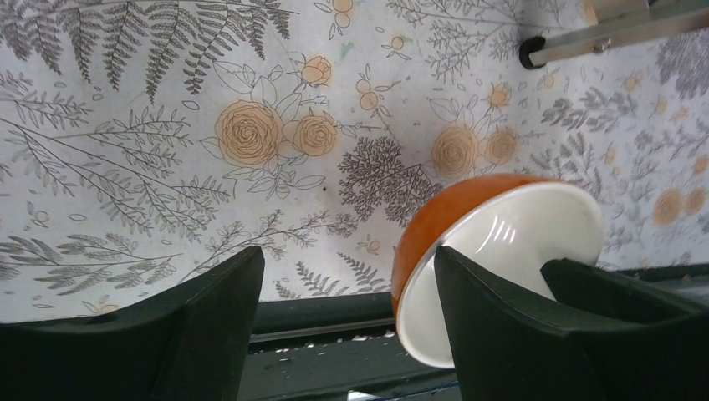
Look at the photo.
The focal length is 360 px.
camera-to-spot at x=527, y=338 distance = 2.7 inches
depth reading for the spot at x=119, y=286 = 8.5 inches
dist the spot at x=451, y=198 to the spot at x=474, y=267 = 2.1 inches
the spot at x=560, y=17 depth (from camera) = 10.6 inches
